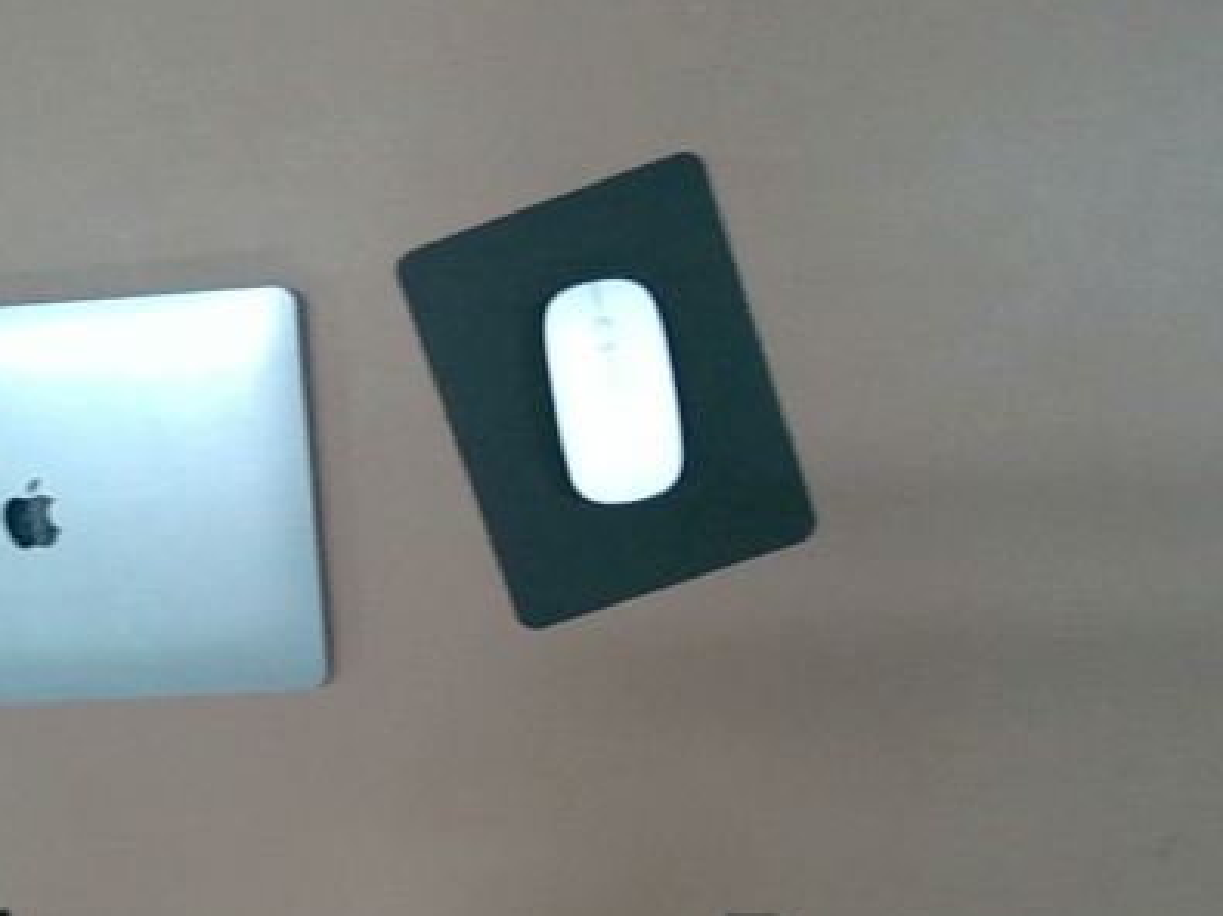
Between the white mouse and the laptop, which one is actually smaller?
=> The white mouse
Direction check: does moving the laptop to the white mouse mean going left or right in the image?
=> Right
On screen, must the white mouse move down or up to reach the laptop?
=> Down
